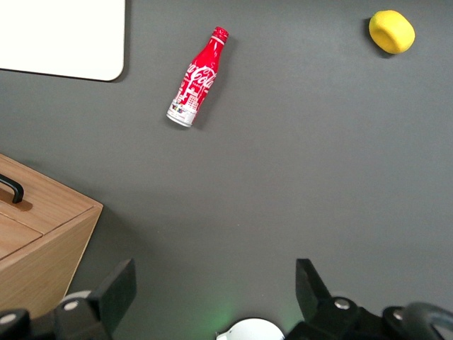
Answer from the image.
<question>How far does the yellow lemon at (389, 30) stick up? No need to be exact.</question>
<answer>around 5 cm</answer>
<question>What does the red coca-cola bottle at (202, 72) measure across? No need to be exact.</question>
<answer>around 5 cm</answer>
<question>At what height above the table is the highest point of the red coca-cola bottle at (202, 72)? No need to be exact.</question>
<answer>around 4 cm</answer>
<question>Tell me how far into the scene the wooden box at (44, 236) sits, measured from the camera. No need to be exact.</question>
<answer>around 44 cm</answer>
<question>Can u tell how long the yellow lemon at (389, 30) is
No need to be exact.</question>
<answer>around 8 cm</answer>
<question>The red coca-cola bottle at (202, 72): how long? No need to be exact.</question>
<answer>around 19 cm</answer>
